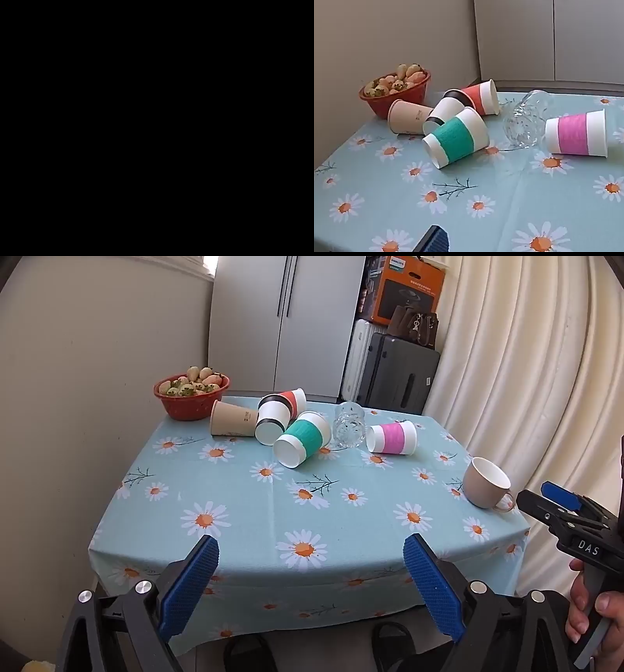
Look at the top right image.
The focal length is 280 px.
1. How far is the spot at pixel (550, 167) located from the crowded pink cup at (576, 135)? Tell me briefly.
Straight line: 6 centimetres.
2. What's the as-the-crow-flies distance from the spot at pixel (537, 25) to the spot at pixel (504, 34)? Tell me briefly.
About 22 centimetres apart.
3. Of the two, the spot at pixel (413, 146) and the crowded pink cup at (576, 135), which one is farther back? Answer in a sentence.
The spot at pixel (413, 146), it's more distant.
